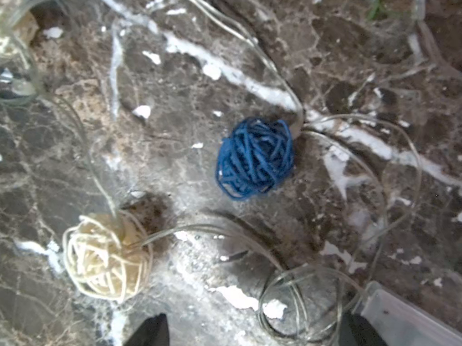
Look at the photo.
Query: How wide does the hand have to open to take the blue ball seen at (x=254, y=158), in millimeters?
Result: 29
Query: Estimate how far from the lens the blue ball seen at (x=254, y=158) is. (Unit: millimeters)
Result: 110
